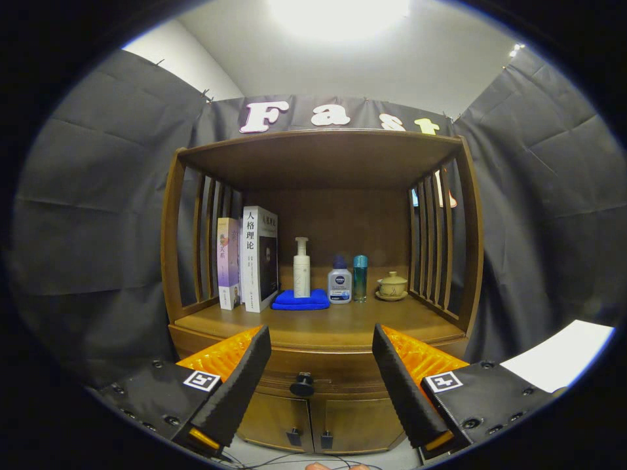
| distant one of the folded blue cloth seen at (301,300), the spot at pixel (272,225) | The spot at pixel (272,225) |
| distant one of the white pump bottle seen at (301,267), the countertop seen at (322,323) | The white pump bottle |
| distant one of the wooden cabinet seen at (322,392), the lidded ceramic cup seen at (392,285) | The lidded ceramic cup |
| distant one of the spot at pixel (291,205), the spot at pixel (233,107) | The spot at pixel (233,107) |
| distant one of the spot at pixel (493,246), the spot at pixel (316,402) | The spot at pixel (493,246) |
